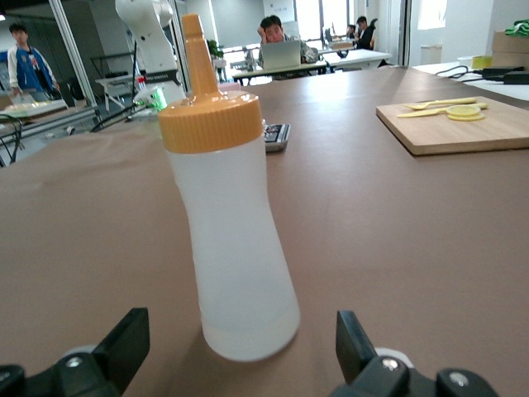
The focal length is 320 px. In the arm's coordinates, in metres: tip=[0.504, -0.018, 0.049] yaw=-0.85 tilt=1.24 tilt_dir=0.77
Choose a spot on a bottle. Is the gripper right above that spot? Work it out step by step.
Bottle: pixel (235, 248)
Where the gripper would land: (262, 387)
Gap right in the picture ~ -0.003 m
Gap up in the picture ~ 0.027 m
Picture right, in the arm's axes = (cos(yaw), sin(yaw)) = (cos(-0.85), sin(-0.85)) = (0.660, -0.751)
Picture up, in the arm's axes = (-sin(yaw), cos(yaw)) = (0.751, 0.660)
Move = gap right * picture right + gap up * picture up = -0.003 * (0.660, -0.751) + 0.027 * (0.751, 0.660) = (0.018, 0.020) m
New position = tip + move = (0.504, -0.018) + (0.018, 0.020) = (0.522, 0.002) m
Length of the move = sqrt(0.018**2 + 0.020**2) = 0.027 m
Lined up (within 0.02 m)? 0.027 >= 0.02, so no
